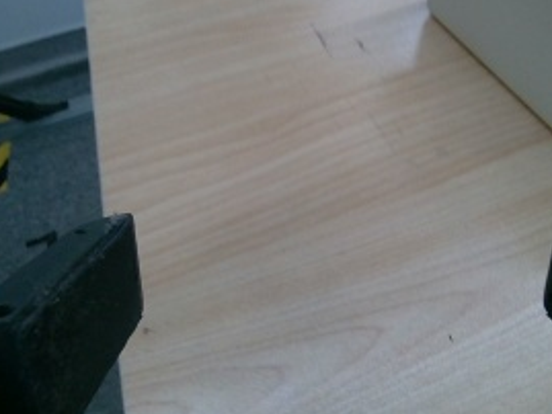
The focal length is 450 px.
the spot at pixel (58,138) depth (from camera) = 117.1 centimetres
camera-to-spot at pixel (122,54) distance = 30.5 centimetres
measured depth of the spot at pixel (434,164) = 21.3 centimetres
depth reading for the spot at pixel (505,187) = 20.0 centimetres
